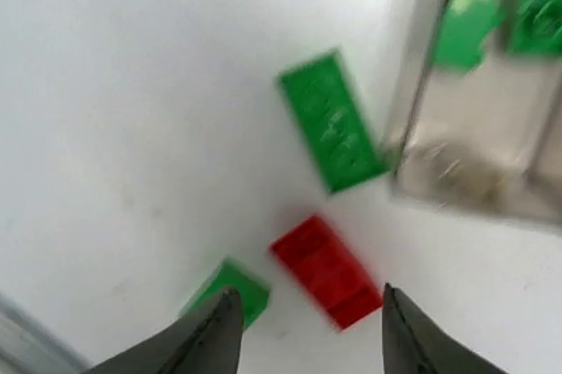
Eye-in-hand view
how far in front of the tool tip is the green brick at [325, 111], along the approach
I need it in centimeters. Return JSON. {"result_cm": 12.8}
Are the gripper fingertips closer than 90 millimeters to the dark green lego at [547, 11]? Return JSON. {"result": false}
